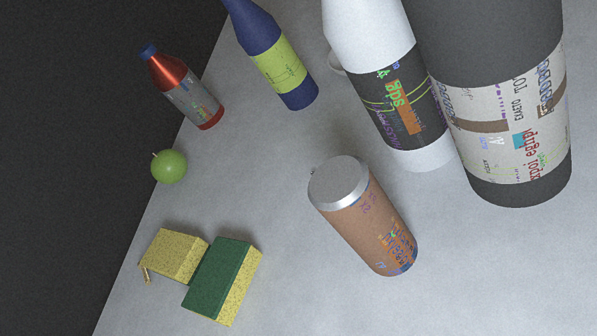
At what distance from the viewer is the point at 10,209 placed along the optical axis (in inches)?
26.73

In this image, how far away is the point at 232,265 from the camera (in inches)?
17.51

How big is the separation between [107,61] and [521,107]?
3.034 ft

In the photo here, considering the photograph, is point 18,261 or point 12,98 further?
point 12,98

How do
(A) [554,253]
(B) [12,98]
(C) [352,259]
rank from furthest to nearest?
(B) [12,98]
(C) [352,259]
(A) [554,253]

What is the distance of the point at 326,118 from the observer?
0.569 m

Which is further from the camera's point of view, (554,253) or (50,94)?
(50,94)

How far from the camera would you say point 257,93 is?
2.353ft

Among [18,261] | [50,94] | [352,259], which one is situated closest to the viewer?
[352,259]

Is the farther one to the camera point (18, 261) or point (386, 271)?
point (18, 261)

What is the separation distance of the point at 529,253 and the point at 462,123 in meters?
0.131

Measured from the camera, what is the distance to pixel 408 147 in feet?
1.310

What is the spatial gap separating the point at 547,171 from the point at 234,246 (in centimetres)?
32.7

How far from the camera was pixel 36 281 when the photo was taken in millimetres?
690

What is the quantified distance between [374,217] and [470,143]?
97mm

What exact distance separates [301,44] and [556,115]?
1.758ft

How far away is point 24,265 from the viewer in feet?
2.227

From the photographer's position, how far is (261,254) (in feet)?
1.543

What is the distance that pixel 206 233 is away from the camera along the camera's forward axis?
55.3cm

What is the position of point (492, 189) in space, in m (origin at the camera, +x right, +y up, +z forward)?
(0.172, -0.019, 0.344)

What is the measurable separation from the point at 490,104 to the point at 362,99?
0.432ft

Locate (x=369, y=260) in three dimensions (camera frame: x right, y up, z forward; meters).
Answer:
(0.064, -0.083, 0.350)

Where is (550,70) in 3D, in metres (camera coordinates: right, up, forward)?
(0.162, 0.063, 0.249)
